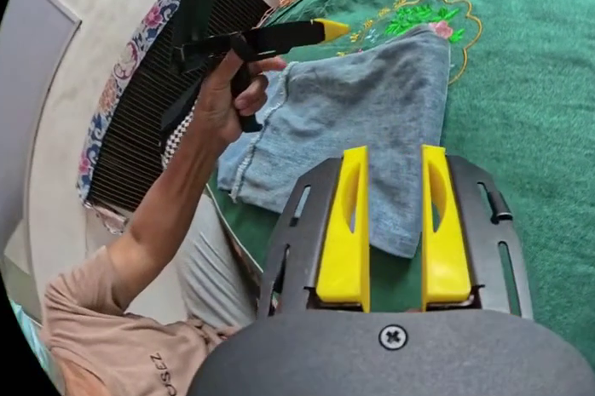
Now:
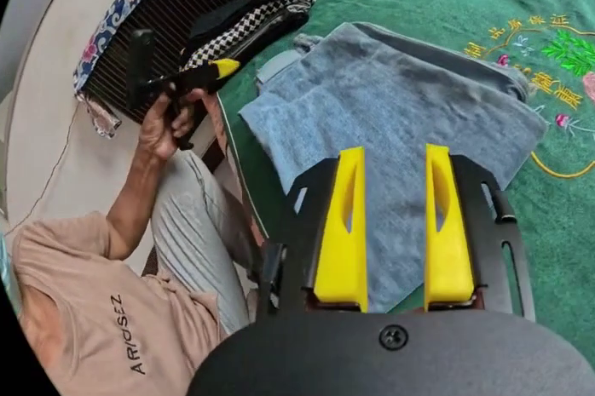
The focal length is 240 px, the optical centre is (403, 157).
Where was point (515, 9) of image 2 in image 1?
[369, 10]
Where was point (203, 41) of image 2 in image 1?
[172, 128]
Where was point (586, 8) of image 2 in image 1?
out of view
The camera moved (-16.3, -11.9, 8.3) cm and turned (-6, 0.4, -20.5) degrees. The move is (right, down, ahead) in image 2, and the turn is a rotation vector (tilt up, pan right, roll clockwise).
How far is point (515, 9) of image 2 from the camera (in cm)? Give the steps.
Same point in image 1: (369, 10)
Lens distortion: too large to triangulate
Depth by eye: about 38.2 cm
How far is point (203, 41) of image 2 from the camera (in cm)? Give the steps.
Same point in image 1: (172, 128)
Lens distortion: too large to triangulate
Depth by eye: about 55.3 cm
